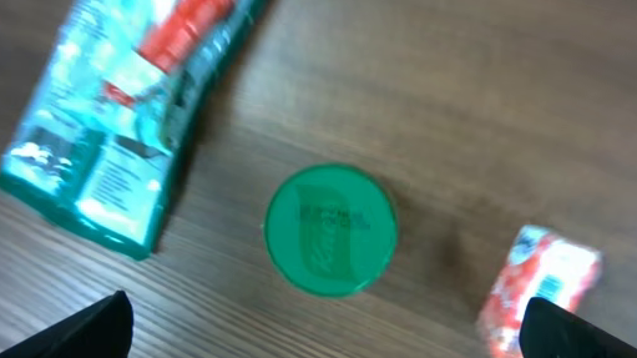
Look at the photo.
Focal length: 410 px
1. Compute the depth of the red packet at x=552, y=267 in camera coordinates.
20.5cm.
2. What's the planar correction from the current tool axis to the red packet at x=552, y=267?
Right 11.5cm, down 6.0cm.
